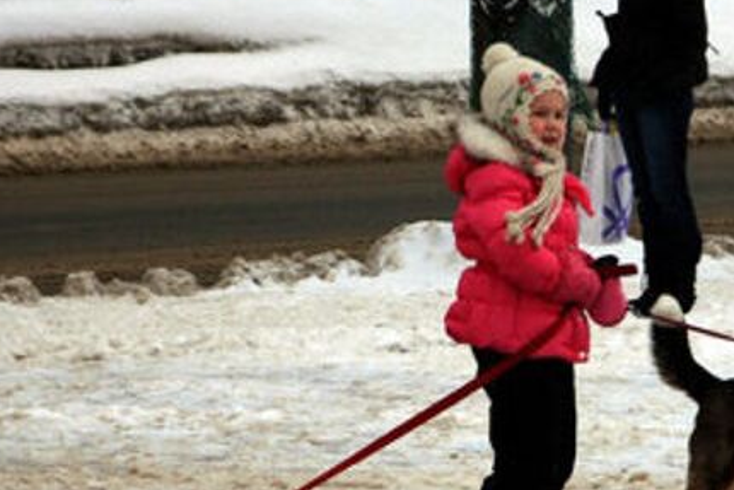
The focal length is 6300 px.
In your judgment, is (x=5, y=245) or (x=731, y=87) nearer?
(x=5, y=245)

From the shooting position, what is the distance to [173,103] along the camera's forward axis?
175ft

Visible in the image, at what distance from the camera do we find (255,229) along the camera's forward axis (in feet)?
132

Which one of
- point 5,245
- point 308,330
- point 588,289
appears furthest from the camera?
point 5,245

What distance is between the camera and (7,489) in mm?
21333

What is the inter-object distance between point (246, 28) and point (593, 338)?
1233 inches

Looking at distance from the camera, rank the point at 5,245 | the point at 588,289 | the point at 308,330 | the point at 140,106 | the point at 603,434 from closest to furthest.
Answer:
the point at 588,289
the point at 603,434
the point at 308,330
the point at 5,245
the point at 140,106

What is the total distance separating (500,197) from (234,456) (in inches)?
243

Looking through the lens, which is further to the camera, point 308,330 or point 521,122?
point 308,330

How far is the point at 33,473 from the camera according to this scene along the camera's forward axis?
22.0 meters

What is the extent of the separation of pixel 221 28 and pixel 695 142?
7.28 metres

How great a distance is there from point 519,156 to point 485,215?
26 cm

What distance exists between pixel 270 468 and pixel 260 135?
30517 mm

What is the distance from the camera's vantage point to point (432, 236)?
116 ft

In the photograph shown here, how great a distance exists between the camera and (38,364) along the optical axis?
27837 millimetres

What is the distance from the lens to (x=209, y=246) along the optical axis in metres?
38.6

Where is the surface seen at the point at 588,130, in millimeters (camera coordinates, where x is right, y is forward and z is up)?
(1273, 36277, 659)

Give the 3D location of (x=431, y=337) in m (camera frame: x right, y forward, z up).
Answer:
(0.29, 28.65, -0.42)

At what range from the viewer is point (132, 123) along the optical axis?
52551 millimetres

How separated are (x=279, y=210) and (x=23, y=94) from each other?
11093mm

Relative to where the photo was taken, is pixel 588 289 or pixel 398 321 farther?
pixel 398 321

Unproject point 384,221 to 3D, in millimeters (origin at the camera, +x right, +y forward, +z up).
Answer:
(117, 41032, 156)

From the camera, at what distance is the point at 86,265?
3695 centimetres
